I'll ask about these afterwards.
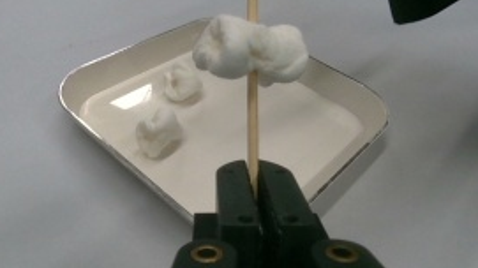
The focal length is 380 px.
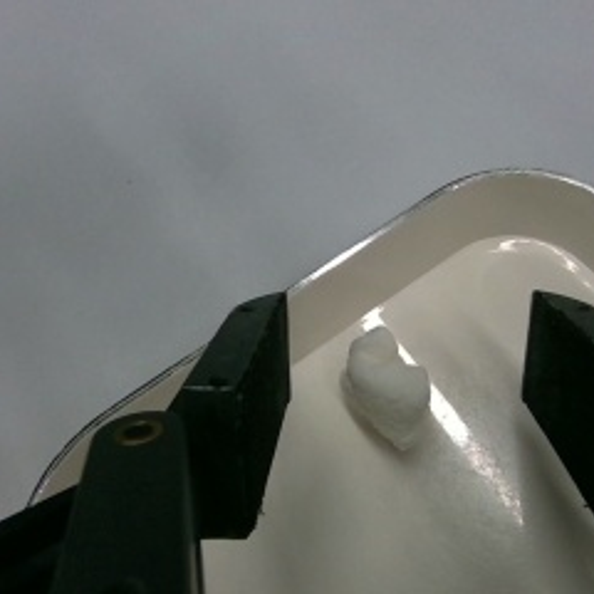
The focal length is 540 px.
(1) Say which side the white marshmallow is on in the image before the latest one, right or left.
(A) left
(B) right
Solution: (A)
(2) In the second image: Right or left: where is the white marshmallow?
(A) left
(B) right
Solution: (B)
